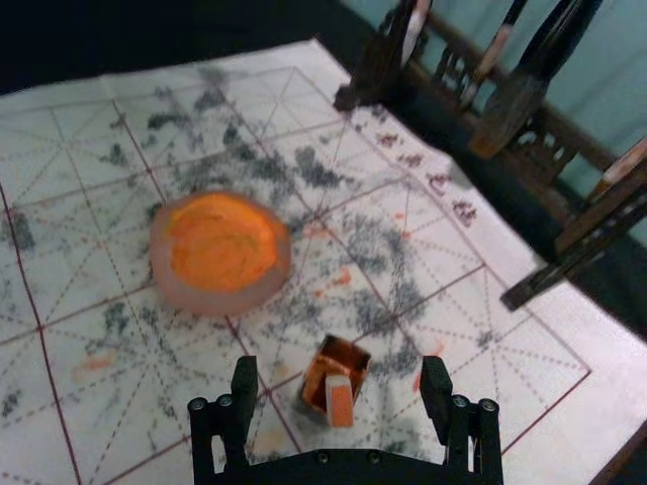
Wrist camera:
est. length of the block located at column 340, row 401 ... 0.022 meters
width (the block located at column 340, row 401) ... 0.011 meters
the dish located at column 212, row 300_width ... 0.092 meters
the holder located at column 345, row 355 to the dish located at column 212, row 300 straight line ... 0.093 meters
